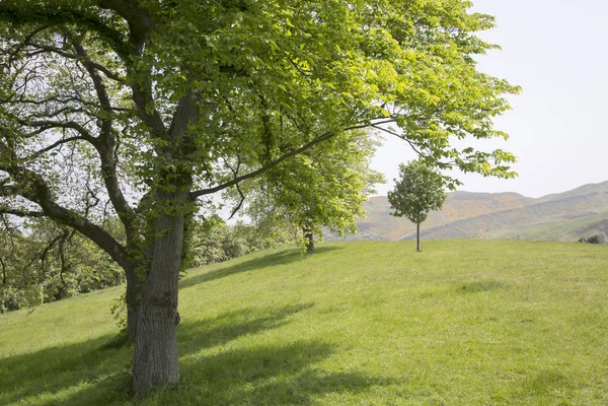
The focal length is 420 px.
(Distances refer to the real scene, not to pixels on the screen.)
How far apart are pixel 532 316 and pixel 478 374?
231 inches

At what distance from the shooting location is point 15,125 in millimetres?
11961

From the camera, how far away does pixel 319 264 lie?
35.0 meters

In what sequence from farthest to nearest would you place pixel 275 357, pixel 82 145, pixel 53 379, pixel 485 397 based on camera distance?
pixel 82 145, pixel 53 379, pixel 275 357, pixel 485 397

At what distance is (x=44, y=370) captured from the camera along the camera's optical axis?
16234 millimetres

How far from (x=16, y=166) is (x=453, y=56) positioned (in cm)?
1309

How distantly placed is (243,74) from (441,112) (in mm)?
4775

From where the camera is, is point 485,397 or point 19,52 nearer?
point 485,397

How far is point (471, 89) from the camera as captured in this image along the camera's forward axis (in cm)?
965

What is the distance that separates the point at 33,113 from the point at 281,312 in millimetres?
12849

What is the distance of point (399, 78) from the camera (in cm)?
909

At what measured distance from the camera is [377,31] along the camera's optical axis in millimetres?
10594

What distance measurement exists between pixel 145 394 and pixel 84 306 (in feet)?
113

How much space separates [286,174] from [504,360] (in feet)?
25.8

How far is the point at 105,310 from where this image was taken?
1361 inches

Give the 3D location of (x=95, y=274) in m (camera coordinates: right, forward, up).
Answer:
(-9.12, 18.19, -3.13)

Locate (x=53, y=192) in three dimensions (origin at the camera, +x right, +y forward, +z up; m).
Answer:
(-8.96, 14.84, 0.38)

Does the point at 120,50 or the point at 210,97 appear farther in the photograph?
the point at 120,50

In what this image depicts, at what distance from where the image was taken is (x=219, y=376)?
456 inches

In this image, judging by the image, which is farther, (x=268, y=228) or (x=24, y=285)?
(x=268, y=228)

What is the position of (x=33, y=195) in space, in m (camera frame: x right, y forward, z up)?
(-9.04, 13.90, 0.25)

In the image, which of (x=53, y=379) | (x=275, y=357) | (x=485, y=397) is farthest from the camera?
(x=53, y=379)

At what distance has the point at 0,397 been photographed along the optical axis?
13.6 metres
